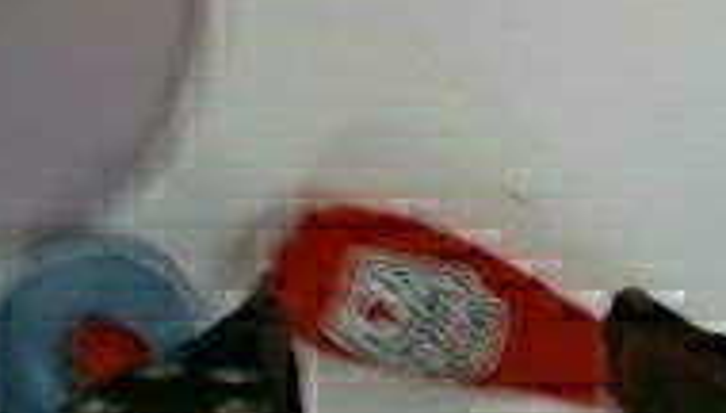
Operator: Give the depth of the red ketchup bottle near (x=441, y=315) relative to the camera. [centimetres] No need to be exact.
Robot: The camera is 58 cm from the red ketchup bottle near (x=441, y=315).
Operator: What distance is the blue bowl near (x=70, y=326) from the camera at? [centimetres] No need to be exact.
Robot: About 56 cm.
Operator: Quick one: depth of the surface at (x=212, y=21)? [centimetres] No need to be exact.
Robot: Roughly 58 cm.
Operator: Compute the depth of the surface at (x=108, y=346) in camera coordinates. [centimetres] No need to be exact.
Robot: The surface at (x=108, y=346) sits about 56 cm away.
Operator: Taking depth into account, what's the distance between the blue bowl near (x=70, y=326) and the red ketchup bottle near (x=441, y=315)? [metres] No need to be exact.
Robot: I get 0.18 m.
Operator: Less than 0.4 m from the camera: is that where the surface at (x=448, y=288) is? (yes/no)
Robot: No
